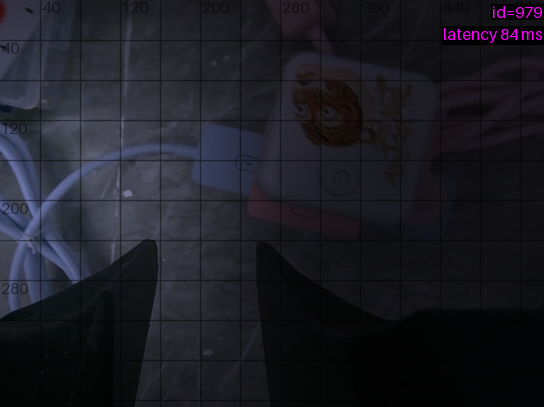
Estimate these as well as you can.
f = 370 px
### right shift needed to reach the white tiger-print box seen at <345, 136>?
Yes

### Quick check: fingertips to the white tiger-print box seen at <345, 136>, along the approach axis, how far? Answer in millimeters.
Approx. 21 millimeters

